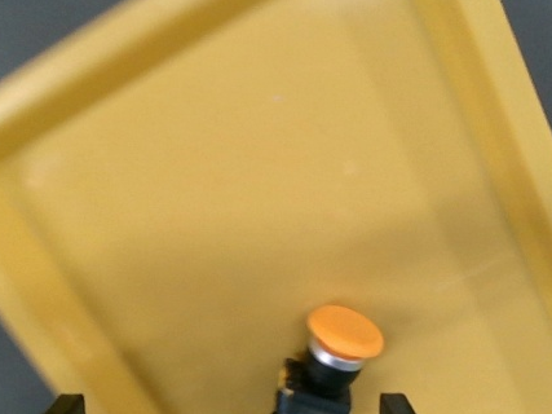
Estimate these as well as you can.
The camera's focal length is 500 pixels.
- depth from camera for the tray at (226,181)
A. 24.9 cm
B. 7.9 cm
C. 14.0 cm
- A. 24.9 cm
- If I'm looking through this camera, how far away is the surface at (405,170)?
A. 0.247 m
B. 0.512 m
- A. 0.247 m
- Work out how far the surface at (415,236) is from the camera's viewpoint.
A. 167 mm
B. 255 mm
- B. 255 mm
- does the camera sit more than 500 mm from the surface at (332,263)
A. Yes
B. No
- B. No
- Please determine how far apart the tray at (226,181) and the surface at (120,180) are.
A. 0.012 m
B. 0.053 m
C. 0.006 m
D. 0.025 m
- B. 0.053 m
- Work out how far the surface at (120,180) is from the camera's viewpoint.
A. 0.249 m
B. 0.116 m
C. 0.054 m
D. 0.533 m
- A. 0.249 m
